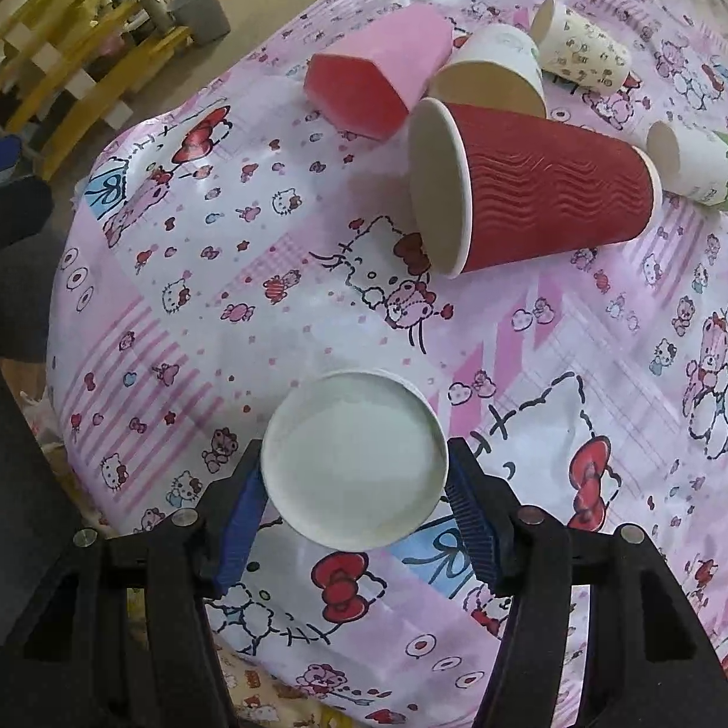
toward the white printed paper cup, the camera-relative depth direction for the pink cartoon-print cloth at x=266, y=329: closer
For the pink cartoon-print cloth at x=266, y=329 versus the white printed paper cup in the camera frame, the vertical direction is up.
